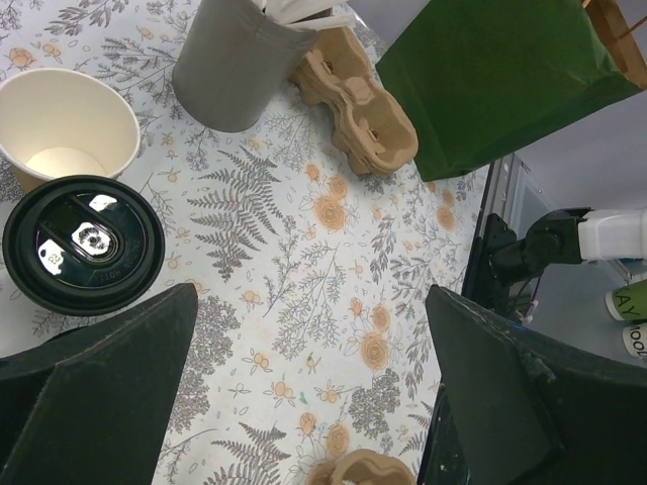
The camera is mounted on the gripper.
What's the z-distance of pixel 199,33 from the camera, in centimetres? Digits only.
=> 35.4
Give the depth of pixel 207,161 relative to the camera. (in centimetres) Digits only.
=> 41.7
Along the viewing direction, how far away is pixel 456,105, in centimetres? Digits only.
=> 54.2
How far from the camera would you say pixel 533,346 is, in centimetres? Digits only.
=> 8.7
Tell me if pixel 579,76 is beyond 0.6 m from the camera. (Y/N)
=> N
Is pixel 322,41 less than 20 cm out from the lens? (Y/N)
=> N
